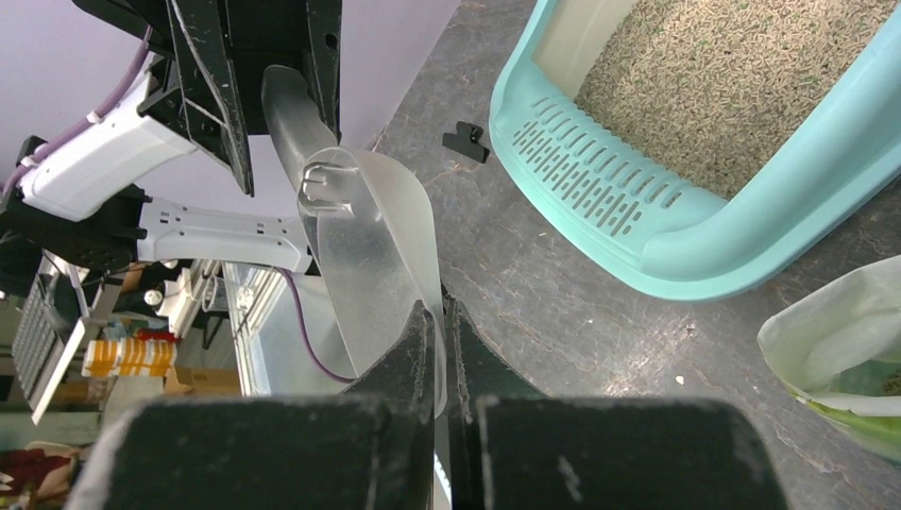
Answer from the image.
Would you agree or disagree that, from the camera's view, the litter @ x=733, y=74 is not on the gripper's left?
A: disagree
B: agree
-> B
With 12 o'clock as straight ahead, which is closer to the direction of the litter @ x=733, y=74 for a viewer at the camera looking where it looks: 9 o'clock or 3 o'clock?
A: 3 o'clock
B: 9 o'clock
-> A
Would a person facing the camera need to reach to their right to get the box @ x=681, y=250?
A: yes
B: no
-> B
